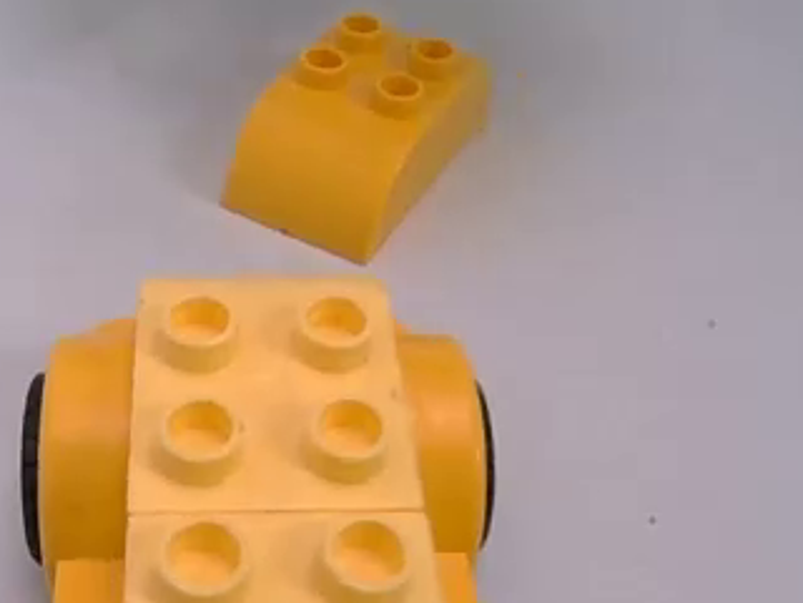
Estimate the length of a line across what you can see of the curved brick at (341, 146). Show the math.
Real size ≈ 5.1 cm
Edge pixels: (272, 227), (435, 38)
Size in pixels = √((435 - 272)² + (227 - 38)²) = 250 px
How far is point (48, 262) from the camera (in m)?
0.18
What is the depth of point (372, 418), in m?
0.11
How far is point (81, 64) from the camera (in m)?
0.23
